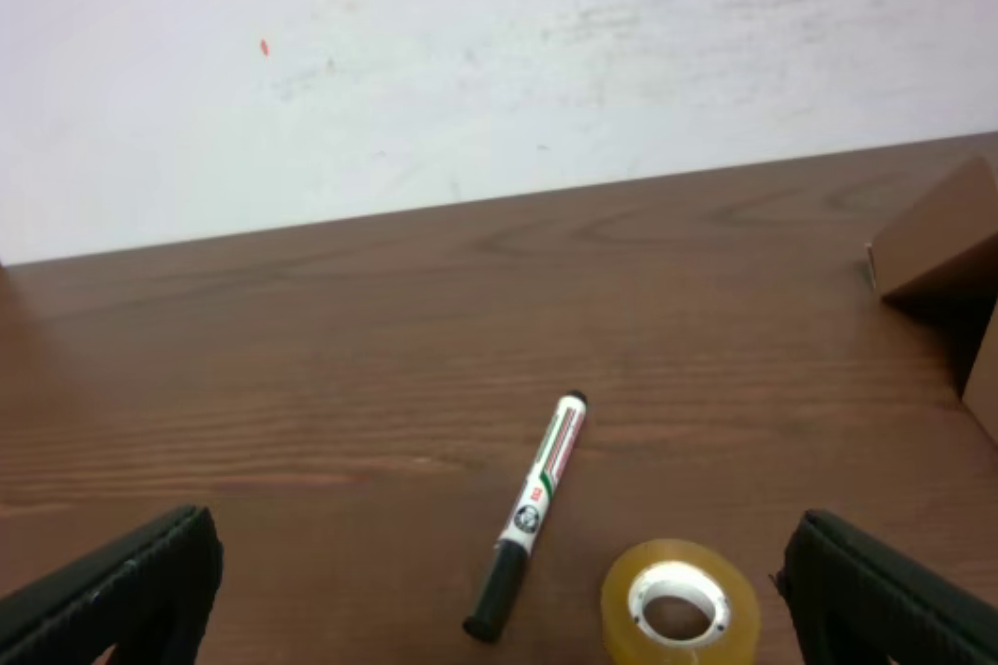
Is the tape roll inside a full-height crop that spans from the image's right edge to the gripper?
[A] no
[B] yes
B
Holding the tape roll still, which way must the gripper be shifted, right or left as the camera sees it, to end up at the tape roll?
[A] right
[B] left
A
